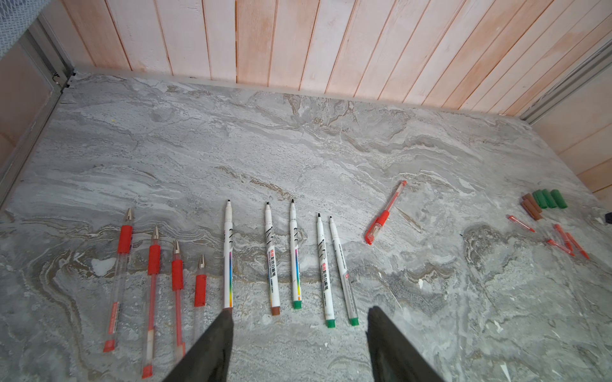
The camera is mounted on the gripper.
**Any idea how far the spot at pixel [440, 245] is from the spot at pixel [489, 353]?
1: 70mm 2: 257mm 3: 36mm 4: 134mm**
4

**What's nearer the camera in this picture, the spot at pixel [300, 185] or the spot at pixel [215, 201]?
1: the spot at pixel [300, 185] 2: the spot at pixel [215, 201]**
2

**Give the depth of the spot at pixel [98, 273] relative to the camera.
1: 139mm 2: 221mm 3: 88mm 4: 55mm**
2

